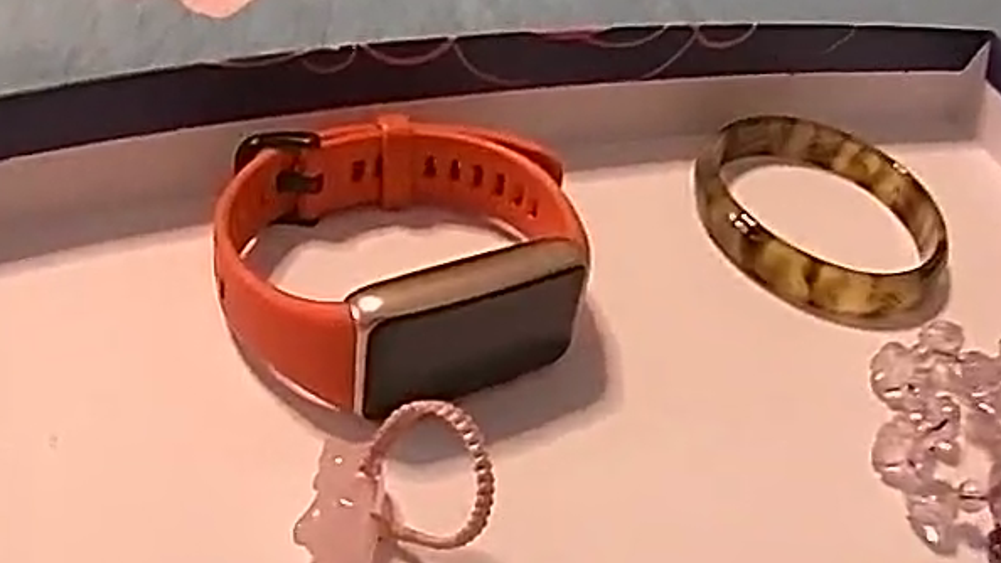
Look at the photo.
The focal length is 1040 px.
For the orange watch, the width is 6 cm.
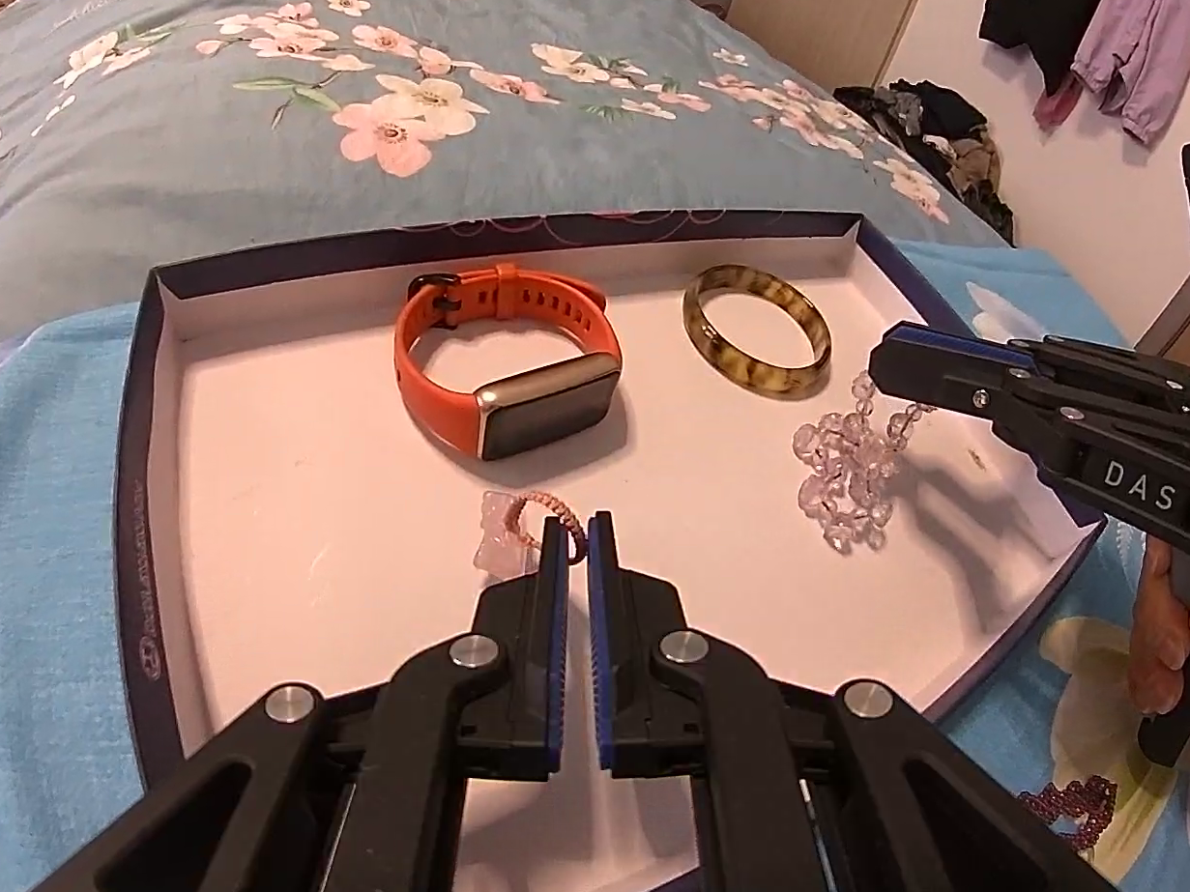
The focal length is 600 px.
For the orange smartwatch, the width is 6 cm.
